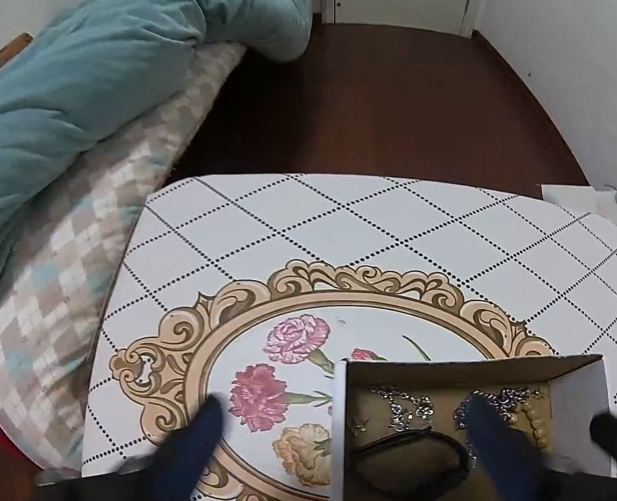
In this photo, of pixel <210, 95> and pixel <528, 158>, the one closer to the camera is pixel <210, 95>.
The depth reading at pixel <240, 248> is 28.5 centimetres.
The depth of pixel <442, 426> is 19.1 centimetres.
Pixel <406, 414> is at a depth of 19.8 centimetres.
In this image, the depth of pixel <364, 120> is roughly 110.4 centimetres.
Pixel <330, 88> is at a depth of 123.7 centimetres.
